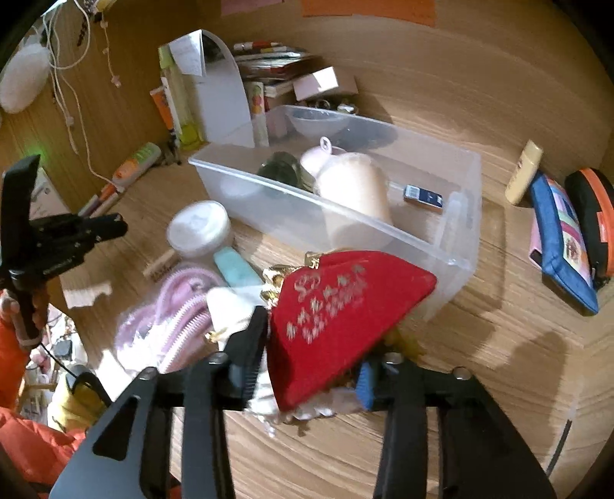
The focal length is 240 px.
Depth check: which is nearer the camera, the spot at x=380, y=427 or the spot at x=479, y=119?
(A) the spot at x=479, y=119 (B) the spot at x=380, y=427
(B) the spot at x=380, y=427

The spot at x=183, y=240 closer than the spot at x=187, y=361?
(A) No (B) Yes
(A) No

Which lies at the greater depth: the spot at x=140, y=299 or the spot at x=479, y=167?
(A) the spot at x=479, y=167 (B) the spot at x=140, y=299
(B) the spot at x=140, y=299

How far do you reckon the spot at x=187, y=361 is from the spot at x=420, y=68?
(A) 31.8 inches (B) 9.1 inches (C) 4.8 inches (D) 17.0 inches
(D) 17.0 inches

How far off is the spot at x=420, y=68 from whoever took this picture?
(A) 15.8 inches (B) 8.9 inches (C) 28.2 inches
(B) 8.9 inches

